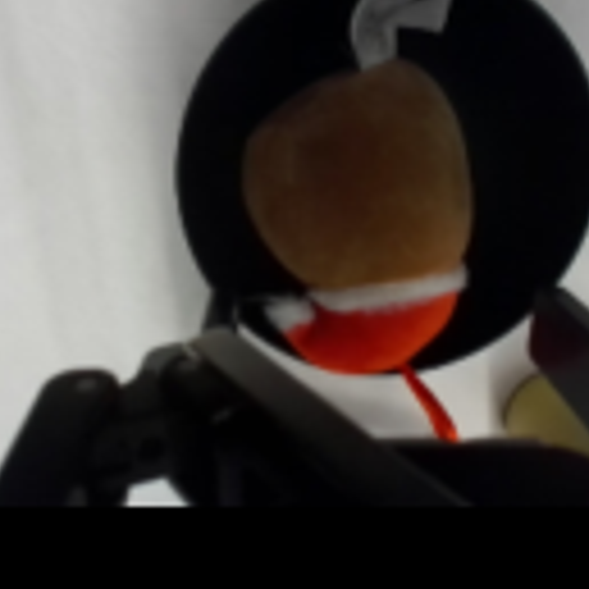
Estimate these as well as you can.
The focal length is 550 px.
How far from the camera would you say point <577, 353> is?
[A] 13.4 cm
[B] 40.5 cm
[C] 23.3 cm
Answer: [A] 13.4 cm
